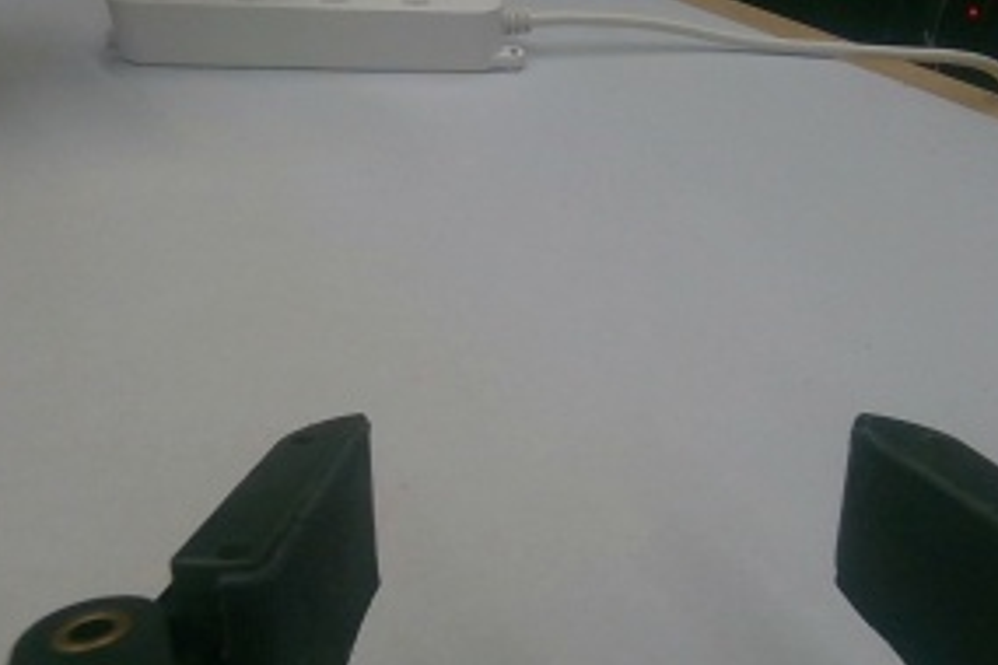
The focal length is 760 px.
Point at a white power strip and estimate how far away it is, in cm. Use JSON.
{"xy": [299, 33], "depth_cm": 39.3}
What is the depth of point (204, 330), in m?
0.240
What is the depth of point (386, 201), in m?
0.307
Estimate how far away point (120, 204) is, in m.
0.293
